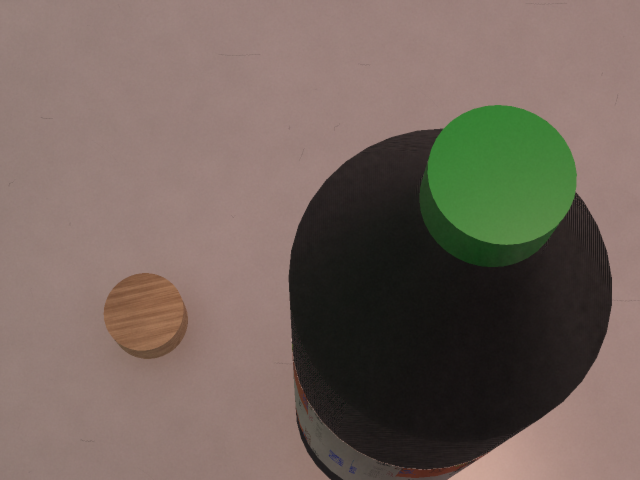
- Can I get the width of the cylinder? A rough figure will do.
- Around 0.04 meters.
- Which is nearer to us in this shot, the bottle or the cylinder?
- The bottle.
